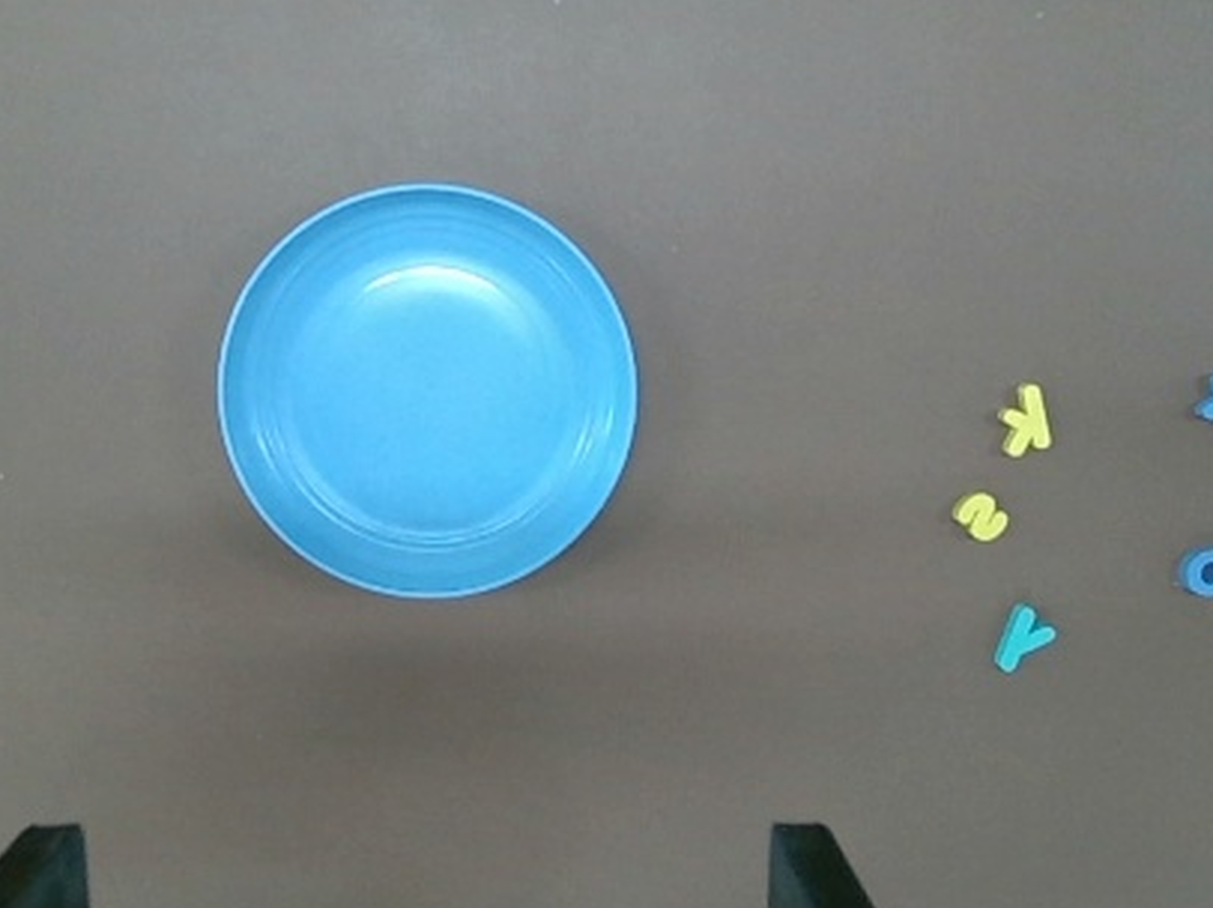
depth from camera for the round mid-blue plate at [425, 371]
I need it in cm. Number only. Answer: 56.4
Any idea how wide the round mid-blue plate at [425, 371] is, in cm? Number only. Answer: 19.7
